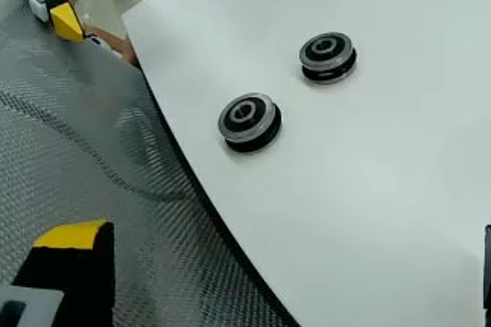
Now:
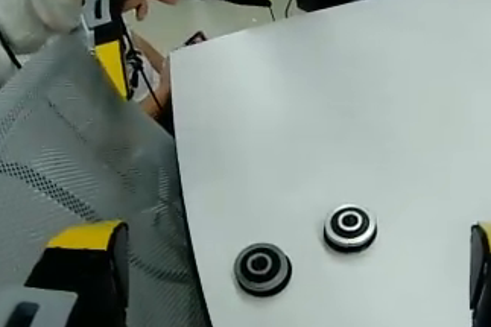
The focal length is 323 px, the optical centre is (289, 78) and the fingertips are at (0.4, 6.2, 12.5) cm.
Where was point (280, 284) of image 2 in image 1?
[270, 128]
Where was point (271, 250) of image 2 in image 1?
[253, 97]
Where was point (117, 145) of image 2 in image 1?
[80, 73]
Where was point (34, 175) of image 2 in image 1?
[0, 96]
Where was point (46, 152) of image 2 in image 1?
[11, 82]
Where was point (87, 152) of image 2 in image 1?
[51, 83]
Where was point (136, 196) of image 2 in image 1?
[106, 109]
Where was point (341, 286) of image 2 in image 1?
[331, 116]
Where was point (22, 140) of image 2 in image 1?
out of view
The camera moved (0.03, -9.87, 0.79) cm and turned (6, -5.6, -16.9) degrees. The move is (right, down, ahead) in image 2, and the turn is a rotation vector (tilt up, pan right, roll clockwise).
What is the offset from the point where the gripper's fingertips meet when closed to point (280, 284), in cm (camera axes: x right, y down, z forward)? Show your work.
In image 1: (270, 128)
Lens distortion: too large to triangulate
Depth by eye ≈ 20.5 cm
Right of the camera ≈ -0.6 cm
Down from the camera ≈ 15.3 cm
Offset = (right, down, depth) - fingertips = (-0.6, 15.3, 20.5) - (0.4, 6.2, 12.5) = (-1.0, 9.1, 8.0) cm
Between the fingers? no
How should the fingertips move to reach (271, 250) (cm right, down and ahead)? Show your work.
In image 1: (253, 97)
Lens distortion: too large to triangulate
Depth by eye ≈ 22.7 cm
Right of the camera ≈ -1.4 cm
Down from the camera ≈ 13.4 cm
Offset = (right, down, depth) - fingertips = (-1.4, 13.4, 22.7) - (0.4, 6.2, 12.5) = (-1.8, 7.2, 10.2) cm
Between the fingers? no
